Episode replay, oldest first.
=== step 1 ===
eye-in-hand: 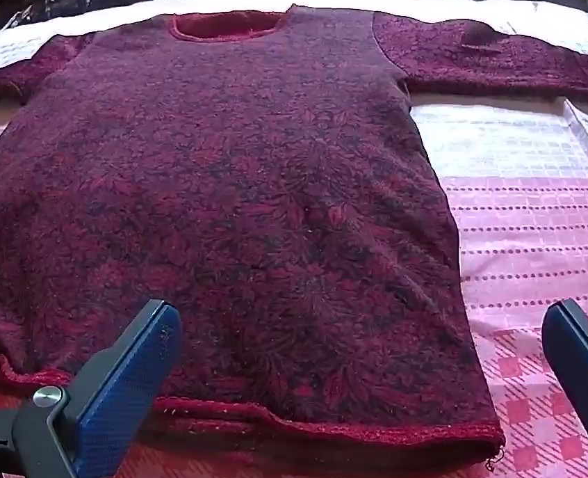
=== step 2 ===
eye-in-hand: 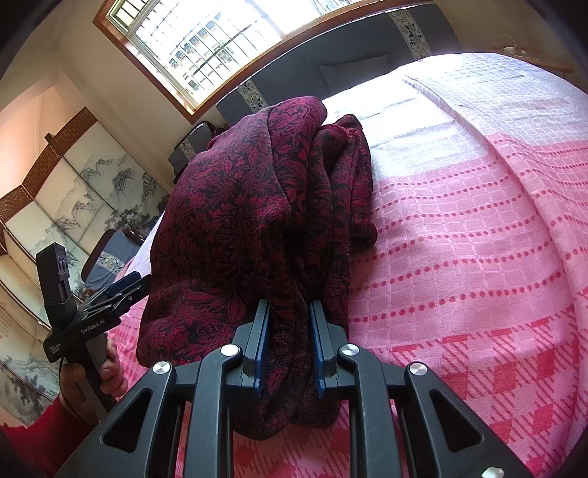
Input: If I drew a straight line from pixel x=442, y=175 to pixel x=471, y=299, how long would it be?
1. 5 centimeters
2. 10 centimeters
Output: 2
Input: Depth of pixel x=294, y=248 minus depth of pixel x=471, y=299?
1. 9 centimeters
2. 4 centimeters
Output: 2
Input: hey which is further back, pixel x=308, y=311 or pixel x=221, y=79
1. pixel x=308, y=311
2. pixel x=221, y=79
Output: 2
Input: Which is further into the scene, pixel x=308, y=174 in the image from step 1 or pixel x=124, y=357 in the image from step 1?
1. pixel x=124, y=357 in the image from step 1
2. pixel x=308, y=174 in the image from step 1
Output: 2
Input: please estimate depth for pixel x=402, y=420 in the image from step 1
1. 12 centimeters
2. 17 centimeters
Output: 2
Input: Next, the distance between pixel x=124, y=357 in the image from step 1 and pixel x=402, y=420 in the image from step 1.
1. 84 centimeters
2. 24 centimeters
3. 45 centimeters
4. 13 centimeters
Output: 4
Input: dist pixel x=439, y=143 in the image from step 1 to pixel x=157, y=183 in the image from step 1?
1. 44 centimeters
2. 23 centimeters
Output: 2
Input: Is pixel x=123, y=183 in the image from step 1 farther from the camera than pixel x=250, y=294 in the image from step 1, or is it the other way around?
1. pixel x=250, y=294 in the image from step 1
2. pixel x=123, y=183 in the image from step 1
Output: 2
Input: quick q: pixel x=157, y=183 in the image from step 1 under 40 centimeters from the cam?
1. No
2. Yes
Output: 2
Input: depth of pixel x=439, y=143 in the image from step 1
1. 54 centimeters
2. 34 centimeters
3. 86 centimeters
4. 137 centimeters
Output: 2
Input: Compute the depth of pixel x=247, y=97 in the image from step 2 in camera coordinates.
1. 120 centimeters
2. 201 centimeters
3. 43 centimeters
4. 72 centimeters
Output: 1
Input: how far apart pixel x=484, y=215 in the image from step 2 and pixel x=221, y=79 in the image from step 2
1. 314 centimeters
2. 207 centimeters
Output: 2
